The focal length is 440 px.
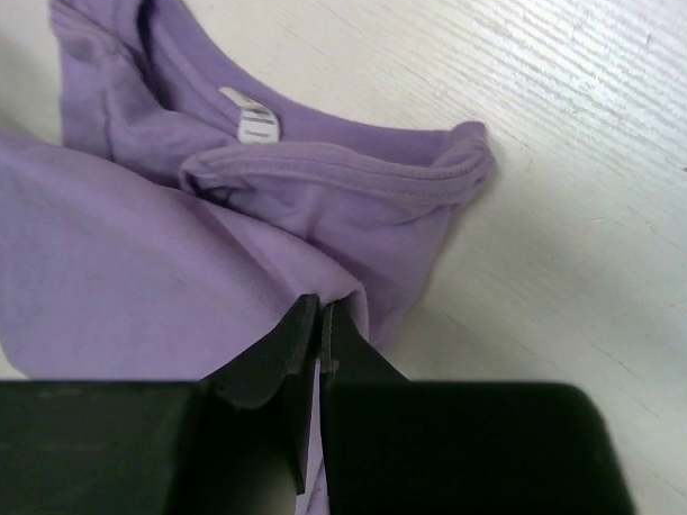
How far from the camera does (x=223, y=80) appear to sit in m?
0.213

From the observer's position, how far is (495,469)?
0.032 metres

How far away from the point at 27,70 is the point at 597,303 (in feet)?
1.128

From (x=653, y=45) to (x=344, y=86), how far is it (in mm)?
116

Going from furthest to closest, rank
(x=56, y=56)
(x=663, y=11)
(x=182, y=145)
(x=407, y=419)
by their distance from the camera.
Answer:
(x=56, y=56) → (x=182, y=145) → (x=663, y=11) → (x=407, y=419)

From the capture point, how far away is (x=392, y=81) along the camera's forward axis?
0.617 feet

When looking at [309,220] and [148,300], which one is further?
[148,300]

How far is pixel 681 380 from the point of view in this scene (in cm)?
17.0

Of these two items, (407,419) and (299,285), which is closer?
(407,419)

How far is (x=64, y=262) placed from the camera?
231 mm

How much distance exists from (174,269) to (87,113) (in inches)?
4.08

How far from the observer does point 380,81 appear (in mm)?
190

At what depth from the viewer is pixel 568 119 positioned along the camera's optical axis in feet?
0.544

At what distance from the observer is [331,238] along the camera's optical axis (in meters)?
0.198

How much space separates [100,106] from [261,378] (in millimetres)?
204

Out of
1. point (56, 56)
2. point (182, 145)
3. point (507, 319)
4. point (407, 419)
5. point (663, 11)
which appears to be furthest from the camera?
point (56, 56)

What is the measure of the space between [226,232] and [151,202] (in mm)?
38

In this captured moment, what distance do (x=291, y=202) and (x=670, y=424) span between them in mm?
181

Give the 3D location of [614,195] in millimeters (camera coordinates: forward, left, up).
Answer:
(165, -102, 24)

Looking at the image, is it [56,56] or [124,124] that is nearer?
[124,124]

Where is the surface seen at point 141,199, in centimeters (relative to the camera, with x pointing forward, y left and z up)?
(20.1, 9.3, 2.7)

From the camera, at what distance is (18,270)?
24.3cm

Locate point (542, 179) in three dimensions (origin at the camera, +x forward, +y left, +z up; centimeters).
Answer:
(17.4, -7.9, 3.1)
